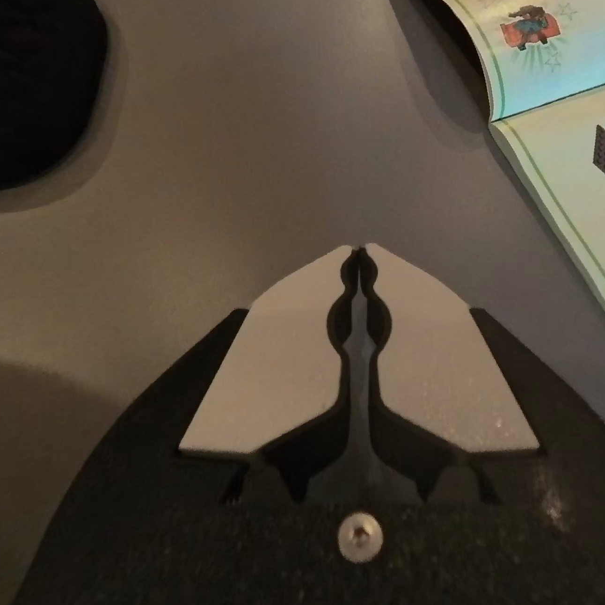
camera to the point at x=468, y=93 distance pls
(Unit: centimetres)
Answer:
19.8 centimetres
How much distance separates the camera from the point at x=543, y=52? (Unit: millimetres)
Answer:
180 millimetres
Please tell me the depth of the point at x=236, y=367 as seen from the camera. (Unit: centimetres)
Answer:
8.4 centimetres
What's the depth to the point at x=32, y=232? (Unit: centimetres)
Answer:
17.2 centimetres
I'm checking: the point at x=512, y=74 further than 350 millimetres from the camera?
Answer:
no
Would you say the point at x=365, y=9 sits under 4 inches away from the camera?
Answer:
no
